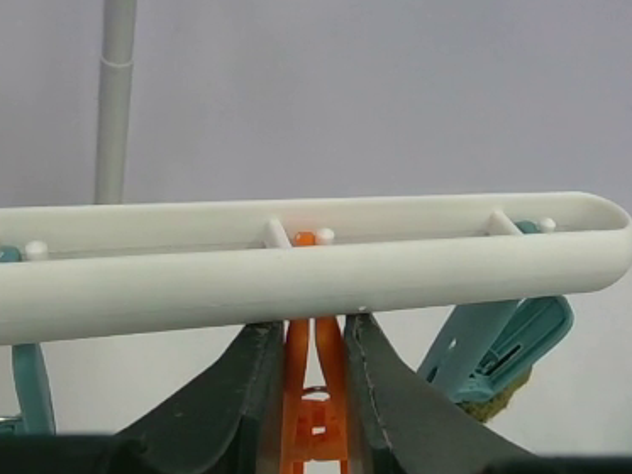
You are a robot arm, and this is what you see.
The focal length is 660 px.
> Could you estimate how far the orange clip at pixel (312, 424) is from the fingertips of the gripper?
2.2 centimetres
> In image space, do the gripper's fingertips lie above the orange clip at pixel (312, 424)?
yes
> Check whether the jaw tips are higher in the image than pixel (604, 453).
yes
